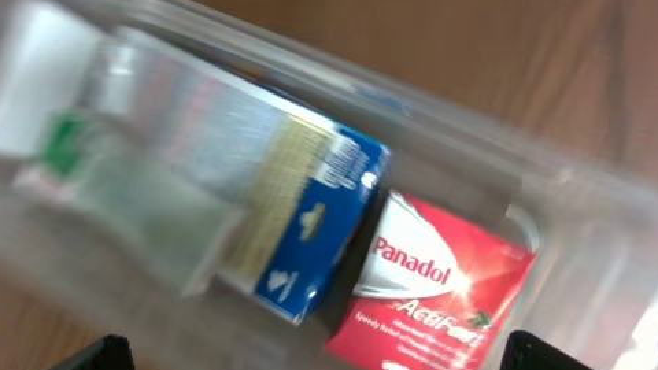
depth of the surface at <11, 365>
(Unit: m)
0.301 metres
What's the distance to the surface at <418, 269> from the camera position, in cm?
20.8 centimetres
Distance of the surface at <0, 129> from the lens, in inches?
10.0 inches
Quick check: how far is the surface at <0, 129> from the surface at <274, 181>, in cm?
17.2 centimetres
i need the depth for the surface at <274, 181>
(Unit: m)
0.230 metres
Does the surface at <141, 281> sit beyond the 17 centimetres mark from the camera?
Yes
